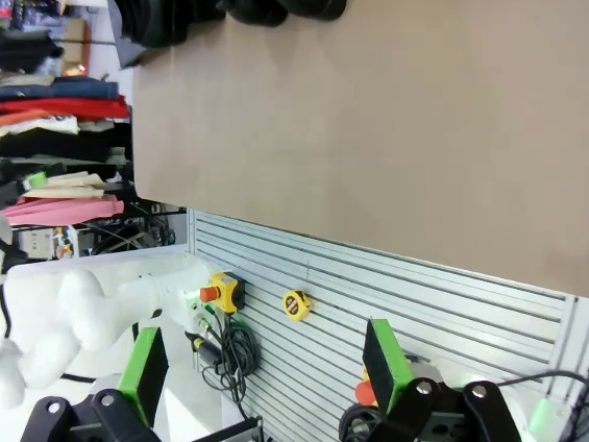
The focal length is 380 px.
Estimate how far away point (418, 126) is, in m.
0.376
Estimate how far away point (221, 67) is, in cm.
66.3
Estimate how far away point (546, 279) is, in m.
0.278
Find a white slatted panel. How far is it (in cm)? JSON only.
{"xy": [363, 310], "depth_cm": 63.6}
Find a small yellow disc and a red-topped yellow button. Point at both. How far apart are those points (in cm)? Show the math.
Small yellow disc: at (295, 303), depth ≈ 75.2 cm
Red-topped yellow button: at (219, 292), depth ≈ 90.6 cm
Offset in the image plane ≈ 17.0 cm
Depth offset = 90.6 - 75.2 = 15.4 cm
Straight-line distance = √(offset in the image plane² + depth offset²) = √(17.0² + 15.4²) = 22.9 cm
